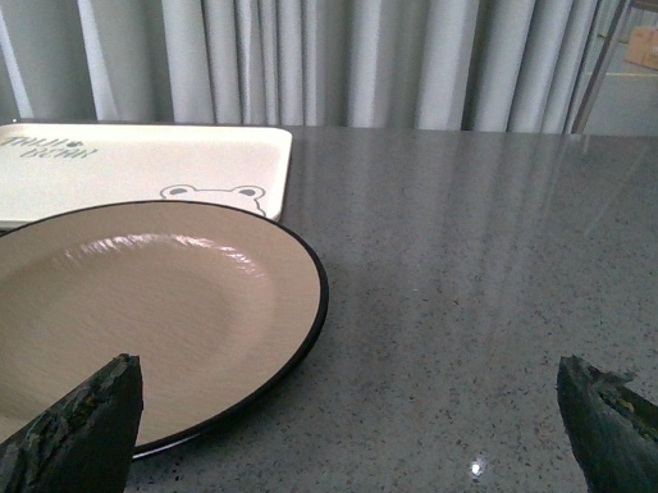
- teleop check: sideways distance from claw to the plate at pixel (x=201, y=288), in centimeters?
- 7.0 cm left
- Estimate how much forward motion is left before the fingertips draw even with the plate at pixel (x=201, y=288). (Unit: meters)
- about 0.198 m
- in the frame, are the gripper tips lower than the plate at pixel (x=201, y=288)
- yes
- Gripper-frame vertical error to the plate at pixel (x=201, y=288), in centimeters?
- 11.3 cm down
